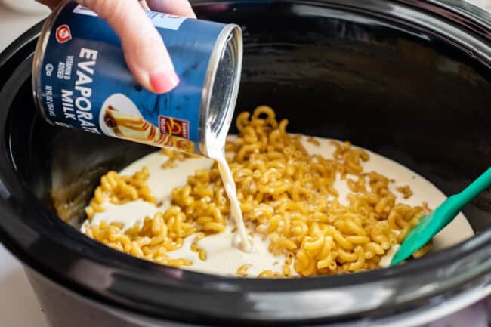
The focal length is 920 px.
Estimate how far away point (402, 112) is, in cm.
68.5
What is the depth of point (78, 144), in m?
0.64
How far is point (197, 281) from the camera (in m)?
0.44
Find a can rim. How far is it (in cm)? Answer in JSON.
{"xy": [205, 130], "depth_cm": 49.0}
